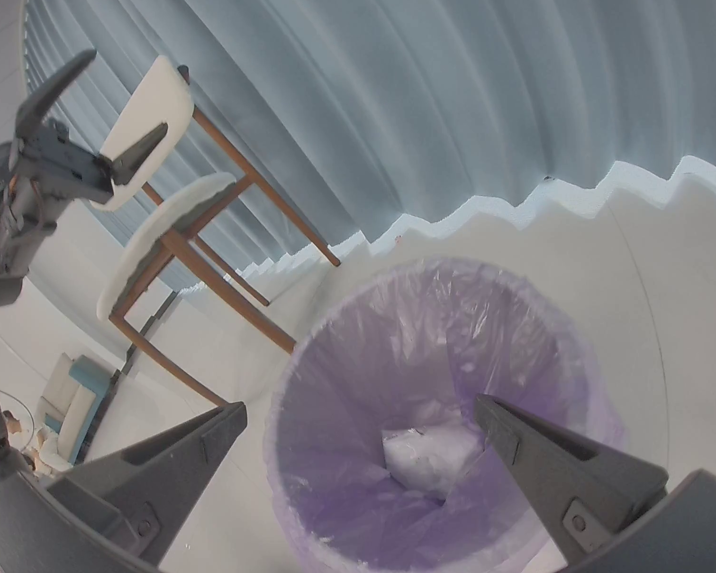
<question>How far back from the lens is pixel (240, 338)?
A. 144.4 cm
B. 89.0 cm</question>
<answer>B. 89.0 cm</answer>
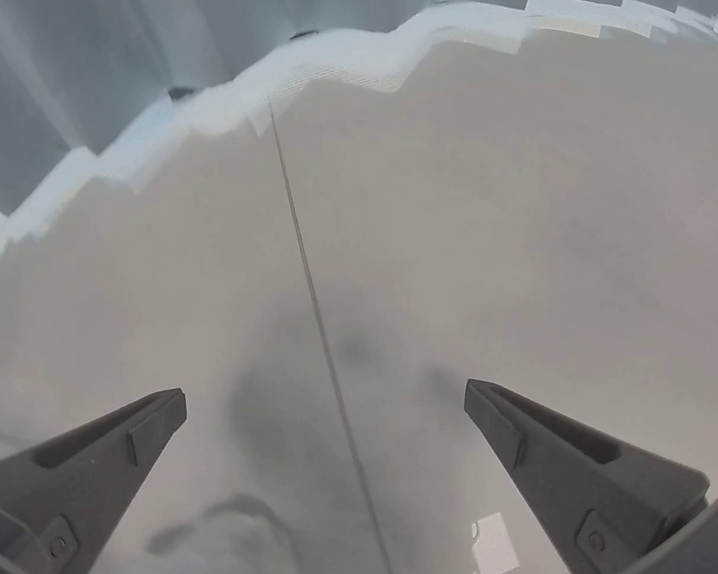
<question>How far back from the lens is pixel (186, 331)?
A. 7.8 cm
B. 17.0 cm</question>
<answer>B. 17.0 cm</answer>
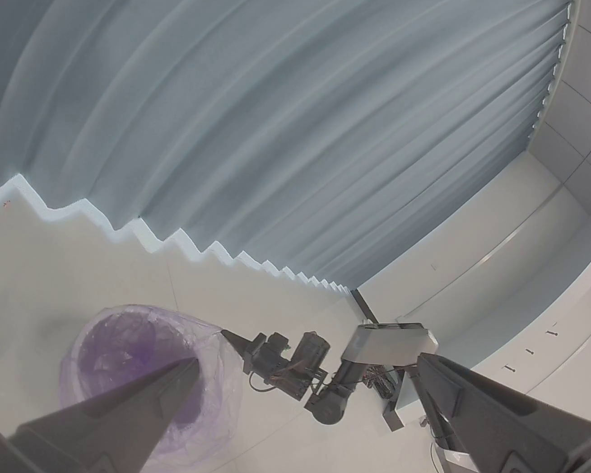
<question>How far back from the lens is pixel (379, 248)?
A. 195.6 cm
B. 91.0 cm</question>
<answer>A. 195.6 cm</answer>
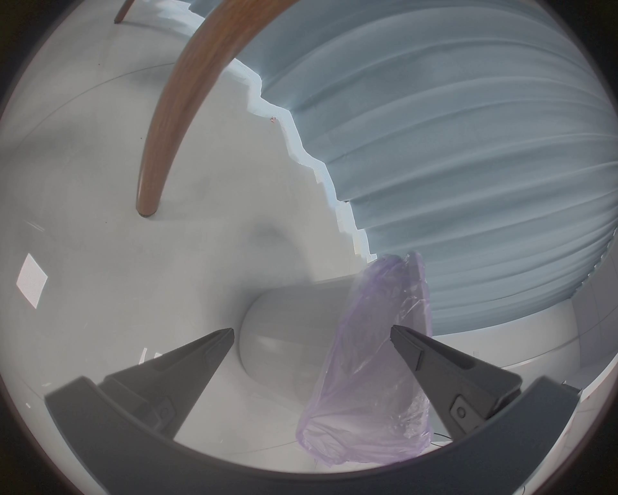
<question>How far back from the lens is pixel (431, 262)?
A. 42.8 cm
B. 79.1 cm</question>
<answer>B. 79.1 cm</answer>
